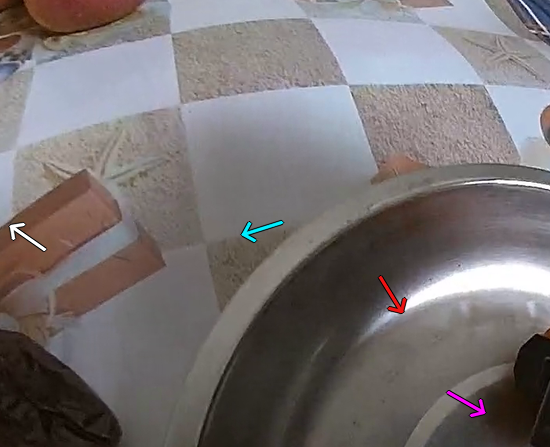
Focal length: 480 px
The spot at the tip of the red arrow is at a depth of 14.3 cm.
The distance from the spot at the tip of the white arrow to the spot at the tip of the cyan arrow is 8.3 cm.
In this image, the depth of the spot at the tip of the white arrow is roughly 15.2 cm.
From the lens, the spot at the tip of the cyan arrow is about 15.6 cm away.
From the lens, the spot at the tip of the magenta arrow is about 13.1 cm away.
